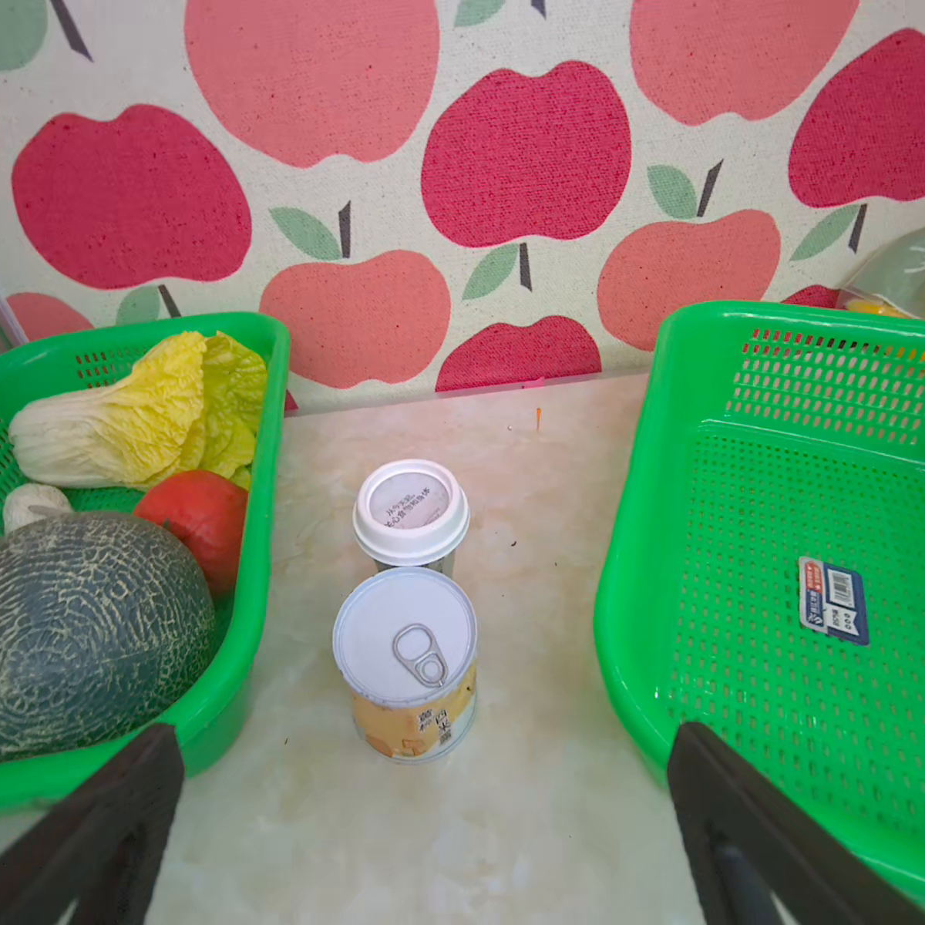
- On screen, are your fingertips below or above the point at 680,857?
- Above.
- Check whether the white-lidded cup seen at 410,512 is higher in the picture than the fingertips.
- Yes.
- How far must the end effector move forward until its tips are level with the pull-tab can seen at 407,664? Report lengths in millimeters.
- About 121 mm.
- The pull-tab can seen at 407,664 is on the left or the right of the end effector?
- Left.
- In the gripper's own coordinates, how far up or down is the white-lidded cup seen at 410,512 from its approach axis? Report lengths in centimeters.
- 8.1 cm down.
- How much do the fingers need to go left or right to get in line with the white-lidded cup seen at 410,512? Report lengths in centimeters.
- 1.3 cm to the left.
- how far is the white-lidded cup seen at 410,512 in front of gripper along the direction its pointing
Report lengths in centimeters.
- About 19.9 cm.
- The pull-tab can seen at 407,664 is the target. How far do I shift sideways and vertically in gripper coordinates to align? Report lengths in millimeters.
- 12 mm to the left / 113 mm down.
